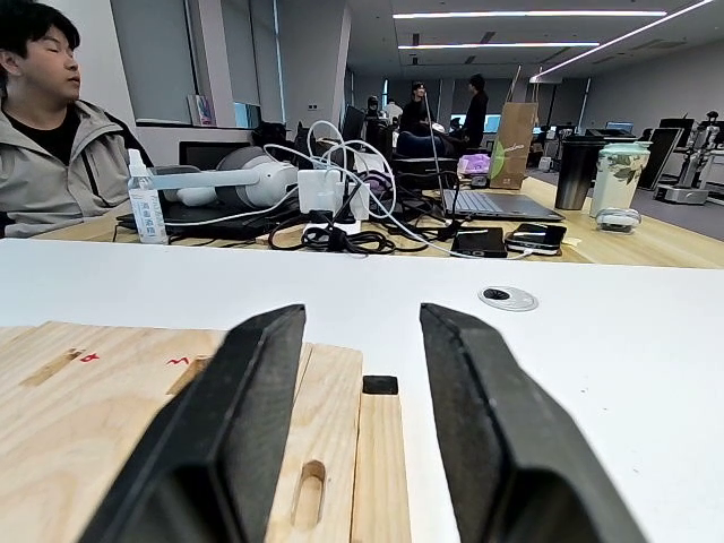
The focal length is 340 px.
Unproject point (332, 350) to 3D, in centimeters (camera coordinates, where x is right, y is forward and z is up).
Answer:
(-2.1, 23.9, -4.0)

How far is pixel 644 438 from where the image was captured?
0.193 metres

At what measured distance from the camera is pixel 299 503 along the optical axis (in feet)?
0.481

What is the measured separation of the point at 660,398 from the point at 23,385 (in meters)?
0.388

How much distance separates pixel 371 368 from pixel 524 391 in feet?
0.646

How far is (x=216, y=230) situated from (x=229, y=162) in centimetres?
13.5

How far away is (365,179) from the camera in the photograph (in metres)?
0.680

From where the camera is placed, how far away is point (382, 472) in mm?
165

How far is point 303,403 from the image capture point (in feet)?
0.632

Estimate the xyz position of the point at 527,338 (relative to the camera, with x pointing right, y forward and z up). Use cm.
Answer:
(14.0, 29.0, -3.9)

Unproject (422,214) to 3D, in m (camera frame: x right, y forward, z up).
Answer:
(0.133, 0.748, 0.170)

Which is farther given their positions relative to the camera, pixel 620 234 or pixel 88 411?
pixel 620 234

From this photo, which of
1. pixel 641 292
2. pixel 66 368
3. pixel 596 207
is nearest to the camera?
pixel 66 368

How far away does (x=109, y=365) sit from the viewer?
21.1 centimetres

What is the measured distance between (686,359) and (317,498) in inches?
11.55

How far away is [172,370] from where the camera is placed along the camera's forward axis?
20.8 centimetres

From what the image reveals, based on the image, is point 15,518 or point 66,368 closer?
point 15,518

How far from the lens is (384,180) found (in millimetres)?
726

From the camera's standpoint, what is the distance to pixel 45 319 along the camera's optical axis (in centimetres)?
31.5

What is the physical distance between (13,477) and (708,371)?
417mm

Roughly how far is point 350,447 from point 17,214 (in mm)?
1148

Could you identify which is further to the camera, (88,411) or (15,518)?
(88,411)

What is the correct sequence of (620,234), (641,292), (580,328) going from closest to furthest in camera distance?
(580,328)
(641,292)
(620,234)
